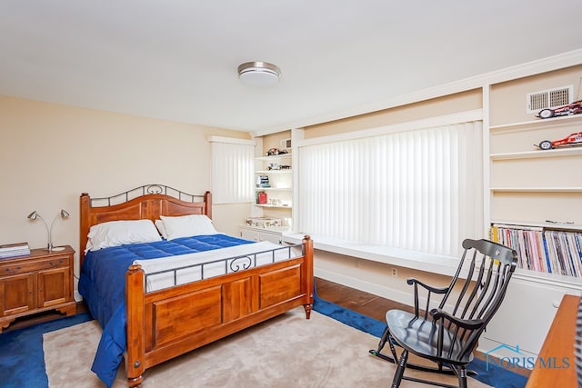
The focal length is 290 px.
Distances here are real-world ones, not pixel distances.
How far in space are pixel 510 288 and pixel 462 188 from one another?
3.40 feet

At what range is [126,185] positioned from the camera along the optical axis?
411cm

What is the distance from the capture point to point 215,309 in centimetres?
245

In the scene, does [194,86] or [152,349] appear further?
[194,86]

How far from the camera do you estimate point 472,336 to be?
1.69 metres

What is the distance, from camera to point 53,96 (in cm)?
329

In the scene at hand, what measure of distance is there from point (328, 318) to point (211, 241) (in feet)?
5.68

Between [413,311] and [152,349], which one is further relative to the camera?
[413,311]

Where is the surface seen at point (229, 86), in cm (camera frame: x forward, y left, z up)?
(299, 62, 109)

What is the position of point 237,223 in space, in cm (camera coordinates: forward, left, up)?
(531, 96, -54)

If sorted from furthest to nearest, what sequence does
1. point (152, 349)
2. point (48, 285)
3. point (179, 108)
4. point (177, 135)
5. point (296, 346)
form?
point (177, 135) > point (179, 108) > point (48, 285) > point (296, 346) > point (152, 349)

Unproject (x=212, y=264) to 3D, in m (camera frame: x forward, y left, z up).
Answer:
(2.66, 0.71, -0.64)

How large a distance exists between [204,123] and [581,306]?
15.7 feet

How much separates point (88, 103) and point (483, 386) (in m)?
4.73

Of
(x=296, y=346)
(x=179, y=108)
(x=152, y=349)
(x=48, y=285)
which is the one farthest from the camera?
(x=179, y=108)

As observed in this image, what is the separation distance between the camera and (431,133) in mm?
3264

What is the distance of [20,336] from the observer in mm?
2734

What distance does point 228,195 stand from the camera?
16.9 ft

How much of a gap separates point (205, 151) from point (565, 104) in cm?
444

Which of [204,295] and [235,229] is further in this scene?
[235,229]

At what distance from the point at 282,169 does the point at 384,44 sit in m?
3.12

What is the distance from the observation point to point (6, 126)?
3.27 meters

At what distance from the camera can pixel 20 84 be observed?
289cm
